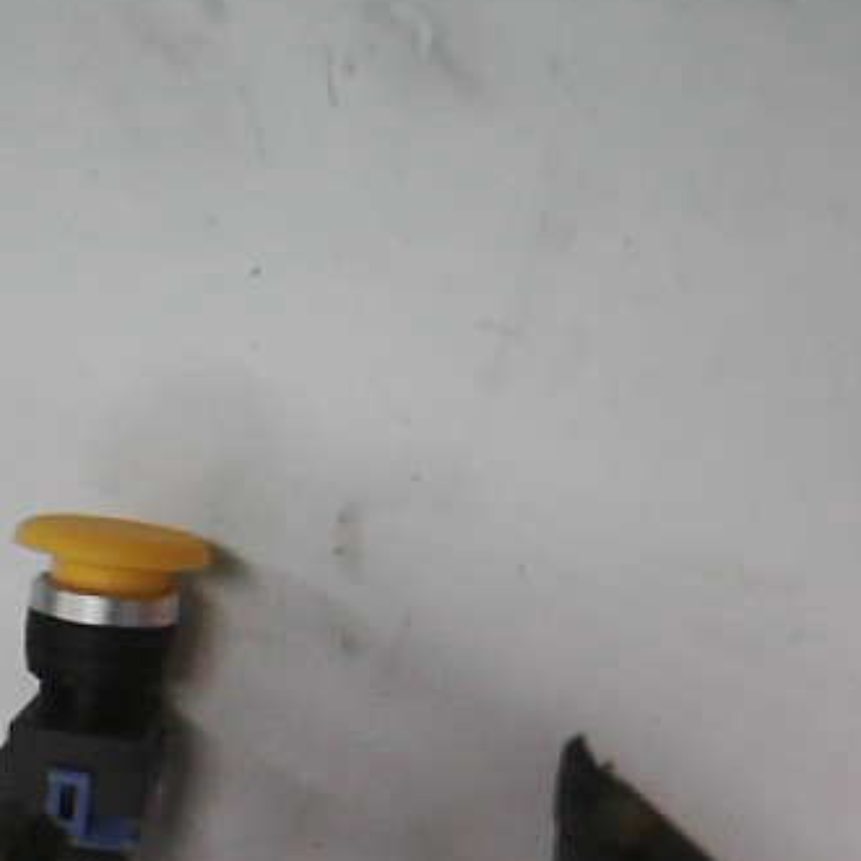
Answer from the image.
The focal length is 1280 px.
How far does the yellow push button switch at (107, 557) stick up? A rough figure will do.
about 0.04 m
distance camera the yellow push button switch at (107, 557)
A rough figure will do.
about 0.23 m
